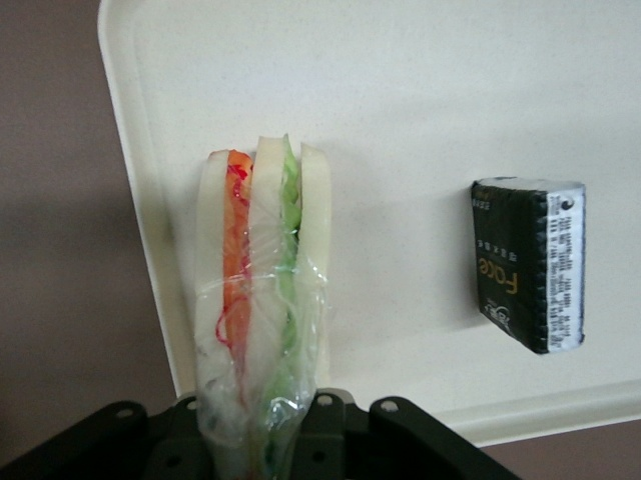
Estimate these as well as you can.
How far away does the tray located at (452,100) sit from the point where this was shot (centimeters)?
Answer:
19.5cm
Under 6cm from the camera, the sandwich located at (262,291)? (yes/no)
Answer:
no
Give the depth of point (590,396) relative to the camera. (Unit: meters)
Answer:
0.244m
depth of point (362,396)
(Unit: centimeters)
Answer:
22.7cm
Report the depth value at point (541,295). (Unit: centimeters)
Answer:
16.3cm
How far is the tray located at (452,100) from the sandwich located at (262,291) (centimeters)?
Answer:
13.9cm
